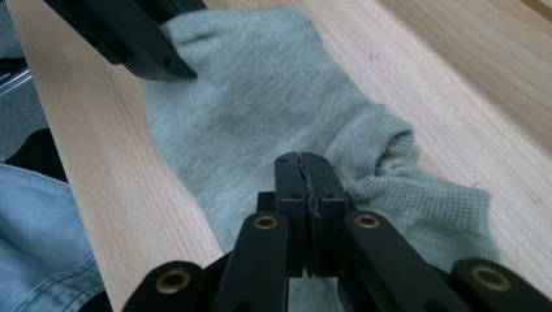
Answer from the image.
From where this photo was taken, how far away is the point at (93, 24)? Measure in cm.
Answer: 8.0 centimeters
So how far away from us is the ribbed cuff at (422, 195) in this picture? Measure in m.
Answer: 0.089 meters
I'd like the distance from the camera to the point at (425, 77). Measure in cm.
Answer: 11.9 centimeters
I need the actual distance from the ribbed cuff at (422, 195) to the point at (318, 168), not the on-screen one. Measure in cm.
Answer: 3.7 centimeters
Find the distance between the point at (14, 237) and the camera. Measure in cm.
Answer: 21.4 centimeters
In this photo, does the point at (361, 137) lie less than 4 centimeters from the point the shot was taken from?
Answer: nope
